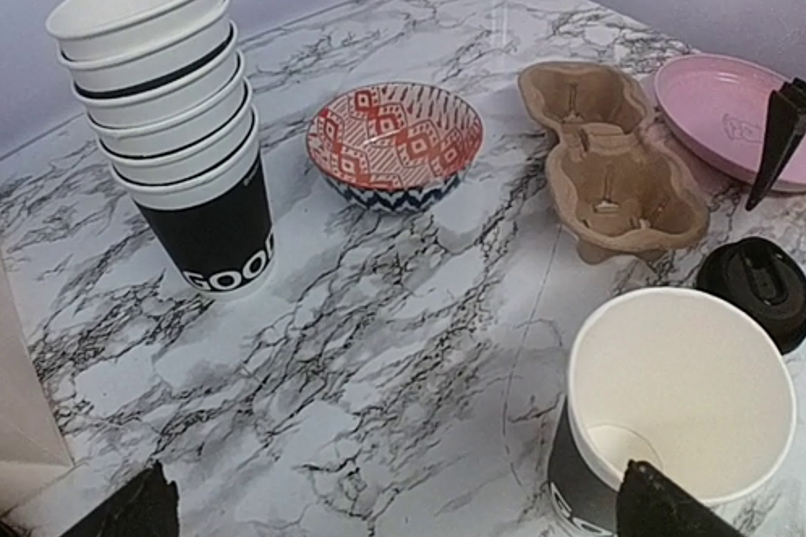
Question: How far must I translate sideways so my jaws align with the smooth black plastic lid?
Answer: Measured sideways from the fingers, the position of the smooth black plastic lid is 9.2 inches right.

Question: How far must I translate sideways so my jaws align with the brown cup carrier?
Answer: Measured sideways from the fingers, the position of the brown cup carrier is 6.7 inches right.

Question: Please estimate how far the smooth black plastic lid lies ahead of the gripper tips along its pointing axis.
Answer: The forward distance from the fingertips along the gripper's pointing direction to the smooth black plastic lid is 7.8 inches.

